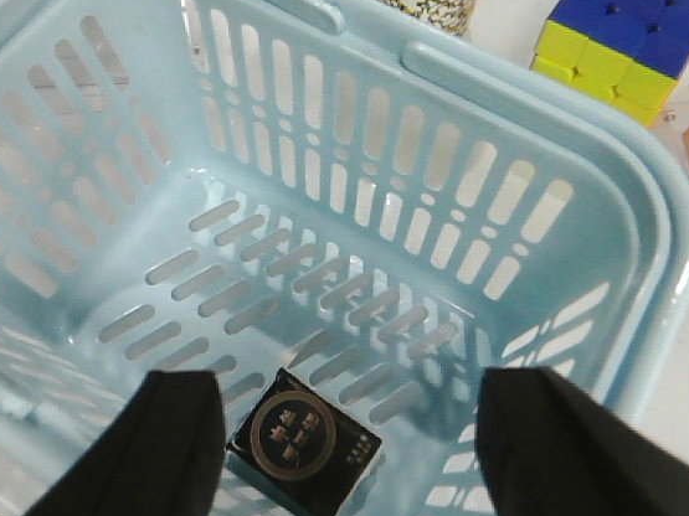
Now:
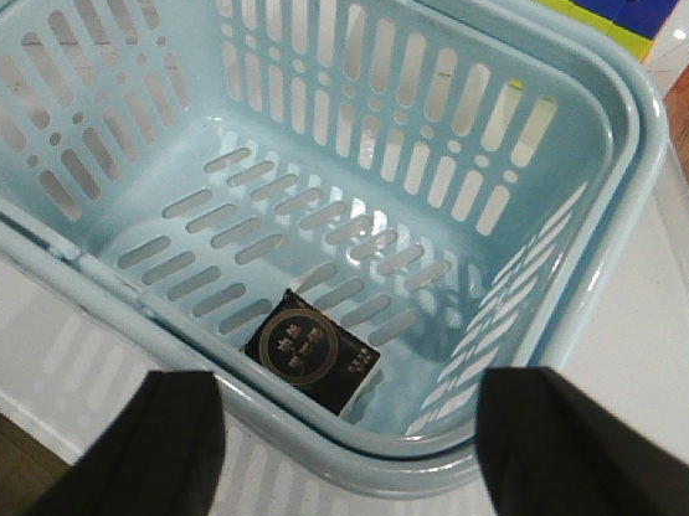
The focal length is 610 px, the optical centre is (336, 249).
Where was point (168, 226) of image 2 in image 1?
[151, 293]
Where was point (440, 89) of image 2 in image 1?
[440, 159]
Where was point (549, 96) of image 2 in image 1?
[564, 180]
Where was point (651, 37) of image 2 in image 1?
[675, 76]
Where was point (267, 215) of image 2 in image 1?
[258, 276]
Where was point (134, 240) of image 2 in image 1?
[115, 310]
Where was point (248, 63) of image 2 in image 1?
[231, 118]
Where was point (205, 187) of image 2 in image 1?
[190, 248]
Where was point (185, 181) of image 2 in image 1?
[169, 241]
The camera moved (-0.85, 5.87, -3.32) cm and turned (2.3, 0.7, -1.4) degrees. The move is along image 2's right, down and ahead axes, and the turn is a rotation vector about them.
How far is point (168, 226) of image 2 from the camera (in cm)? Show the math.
Same point in image 1: (151, 293)
Lens distortion: small
Without the rotation = (151, 293) rotated by (-2.3, -0.7, 1.4) degrees = (141, 313)
Disparity in y = 313 - 226 = 87 px
Pixels from centre = 313 - 249 = 64 px
Depth = (focal length * move down - pixels from centre * move ahead) / disparity = (610 * 5.87 - 64 * (-3.32)) / 87 = (3580.7 - (-212.48)) / 87 = 3793.18 / 87 = 43.6 cm
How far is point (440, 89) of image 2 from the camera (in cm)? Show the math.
Same point in image 1: (440, 159)
Lens distortion: small
Without the rotation = (440, 159) rotated by (-2.3, -0.7, 1.4) degrees = (434, 186)
Disparity in y = 186 - 89 = 97 px
Pixels from centre = 186 - 249 = -63 px
Depth = (focal length * move down - pixels from centre * move ahead) / disparity = (610 * 5.87 - (-63) * (-3.32)) / 97 = (3580.7 - 209.16) / 97 = 3371.54 / 97 = 34.8 cm
